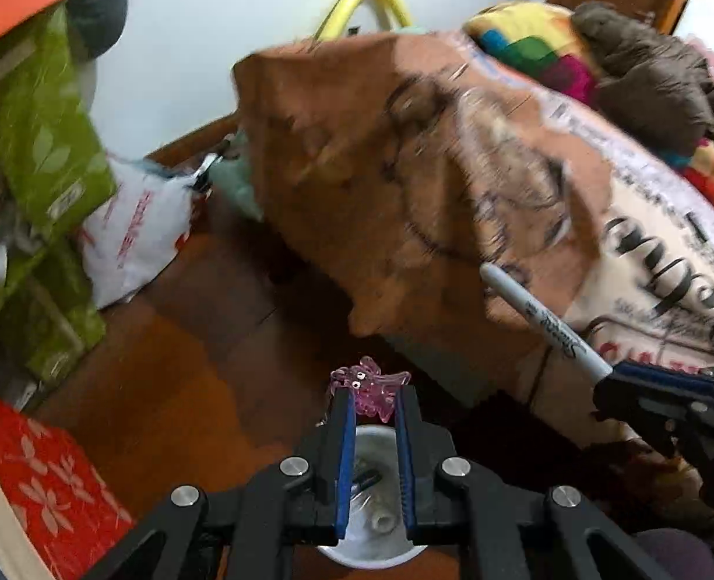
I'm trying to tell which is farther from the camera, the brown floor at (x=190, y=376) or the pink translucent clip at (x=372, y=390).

the brown floor

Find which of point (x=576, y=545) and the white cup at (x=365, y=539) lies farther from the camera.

the white cup at (x=365, y=539)

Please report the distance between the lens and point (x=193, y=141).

~954 mm

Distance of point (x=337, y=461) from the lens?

~80 mm

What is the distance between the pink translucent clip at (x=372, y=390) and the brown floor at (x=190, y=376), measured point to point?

~597 mm

